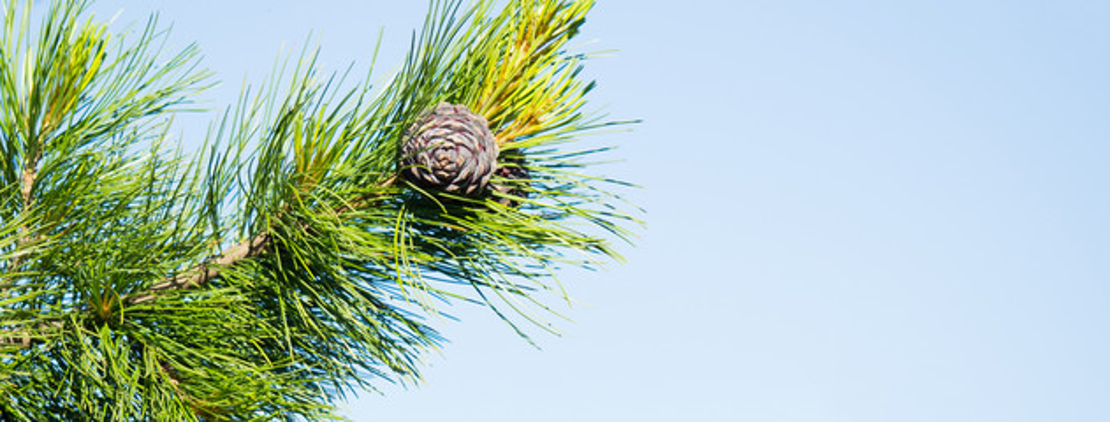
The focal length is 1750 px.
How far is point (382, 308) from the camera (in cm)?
112.7
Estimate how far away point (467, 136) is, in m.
1.030
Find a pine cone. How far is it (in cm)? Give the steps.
Location: (449, 150)
Endpoints: (405, 138), (495, 162)
Apparent size = sqrt((495 - 405)^2 + (162 - 138)^2) = 93 px
True size ≈ 5.5 cm
Depth = focal length * true size / apparent size = 1750 * 5.5 / 93 = 103.5 cm
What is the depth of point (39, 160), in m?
1.184
